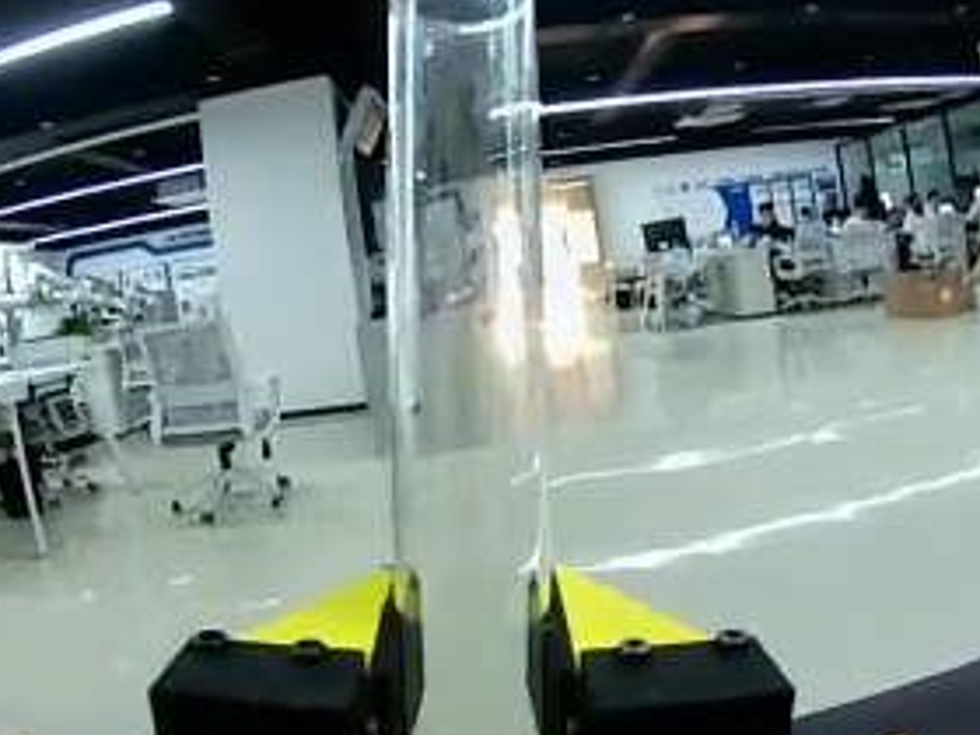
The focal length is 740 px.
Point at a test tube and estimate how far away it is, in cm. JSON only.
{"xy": [470, 369], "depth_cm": 9.6}
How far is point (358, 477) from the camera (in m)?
3.46
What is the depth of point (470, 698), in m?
0.09
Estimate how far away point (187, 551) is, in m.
2.60
